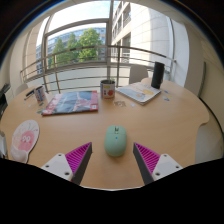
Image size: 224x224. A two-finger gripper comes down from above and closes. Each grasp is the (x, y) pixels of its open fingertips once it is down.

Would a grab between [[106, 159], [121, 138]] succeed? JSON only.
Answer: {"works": false, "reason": "finger_hits_object"}

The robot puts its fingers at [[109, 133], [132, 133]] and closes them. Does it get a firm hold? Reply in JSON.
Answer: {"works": false, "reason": "finger_hits_object"}

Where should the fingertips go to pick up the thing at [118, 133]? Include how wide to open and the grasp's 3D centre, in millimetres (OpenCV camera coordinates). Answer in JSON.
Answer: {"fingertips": [[101, 141], [129, 142]], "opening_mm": 77, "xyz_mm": [9, 83, 229]}

